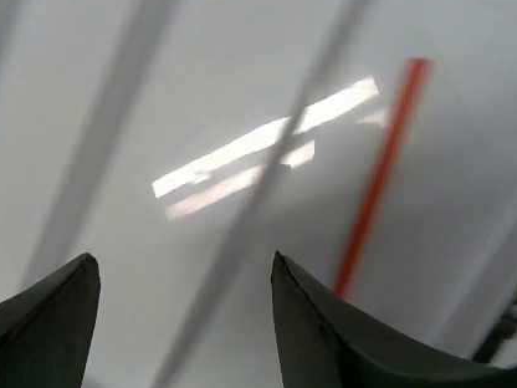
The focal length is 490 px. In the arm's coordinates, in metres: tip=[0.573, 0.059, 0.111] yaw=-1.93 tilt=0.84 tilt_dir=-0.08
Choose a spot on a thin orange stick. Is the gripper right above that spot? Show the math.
Thin orange stick: pixel (380, 172)
Where the gripper would land: (247, 228)
Gap right in the picture ≈ 0.060 m
Gap up in the picture ≈ 0.028 m
Picture right, in the arm's axes = (cos(yaw), sin(yaw)) = (cos(-1.93), sin(-1.93)) = (-0.352, -0.936)
Picture up, in the arm's axes = (-sin(yaw), cos(yaw)) = (0.936, -0.352)
Move = gap right · picture right + gap up · picture up = 0.060 · (-0.352, -0.936) + 0.028 · (0.936, -0.352) = (0.005, -0.066) m
New position = tip + move = (0.573, 0.059) + (0.005, -0.066) = (0.578, -0.007) m
Length of the move = √(0.005² + (-0.066)²) = 0.066 m
Lined up (within 0.02 m)? 0.066 ≥ 0.02, so no
